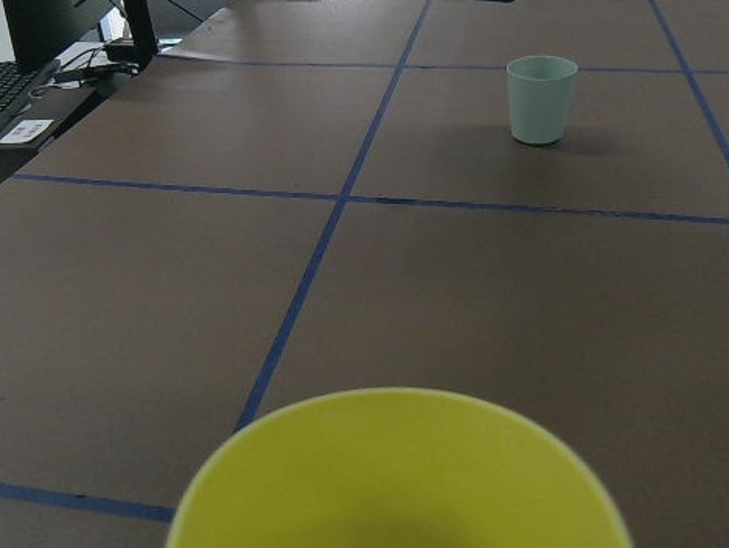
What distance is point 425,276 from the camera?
635 millimetres

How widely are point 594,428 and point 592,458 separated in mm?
26

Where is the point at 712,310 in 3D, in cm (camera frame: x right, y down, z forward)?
(27.5, 2.9, 58.4)

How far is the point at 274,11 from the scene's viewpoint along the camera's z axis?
1.319 meters

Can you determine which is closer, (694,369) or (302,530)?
(302,530)

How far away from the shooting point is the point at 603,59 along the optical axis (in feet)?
3.434

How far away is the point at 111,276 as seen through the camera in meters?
0.651

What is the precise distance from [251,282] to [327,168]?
22.0 cm

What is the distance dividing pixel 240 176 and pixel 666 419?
502mm

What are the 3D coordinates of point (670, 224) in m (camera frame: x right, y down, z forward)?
(0.287, -0.046, 0.687)

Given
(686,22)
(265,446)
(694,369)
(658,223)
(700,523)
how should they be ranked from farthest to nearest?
(686,22) > (658,223) > (694,369) > (700,523) > (265,446)

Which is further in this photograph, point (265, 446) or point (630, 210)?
point (630, 210)

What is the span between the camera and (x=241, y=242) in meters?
0.690

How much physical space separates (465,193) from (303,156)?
0.662 ft

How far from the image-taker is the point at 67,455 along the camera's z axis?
1.582ft

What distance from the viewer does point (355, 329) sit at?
1.901ft

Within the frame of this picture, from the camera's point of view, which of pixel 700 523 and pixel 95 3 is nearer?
pixel 700 523

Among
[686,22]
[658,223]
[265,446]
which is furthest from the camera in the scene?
[686,22]

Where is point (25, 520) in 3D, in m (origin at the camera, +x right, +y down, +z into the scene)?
(-0.208, 0.151, 0.441)

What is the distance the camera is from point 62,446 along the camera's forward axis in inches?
19.23

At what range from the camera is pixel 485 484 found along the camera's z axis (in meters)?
0.160

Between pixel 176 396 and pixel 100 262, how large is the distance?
207 mm

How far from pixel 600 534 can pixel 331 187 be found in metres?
0.652
